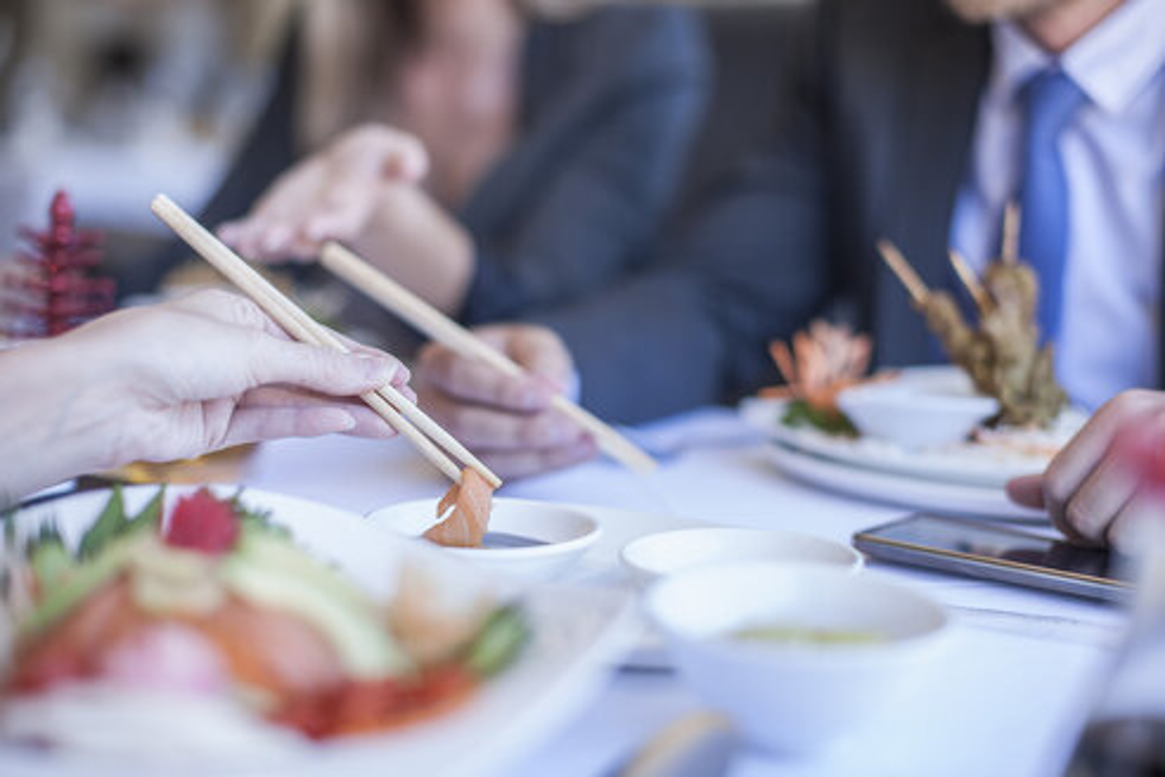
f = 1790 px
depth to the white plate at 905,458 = 126.3 cm
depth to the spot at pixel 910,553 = 108.8 cm
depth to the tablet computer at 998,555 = 107.3 cm
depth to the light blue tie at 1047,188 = 163.5 cm
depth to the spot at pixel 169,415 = 100.8 cm
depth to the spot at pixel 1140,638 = 75.8 cm
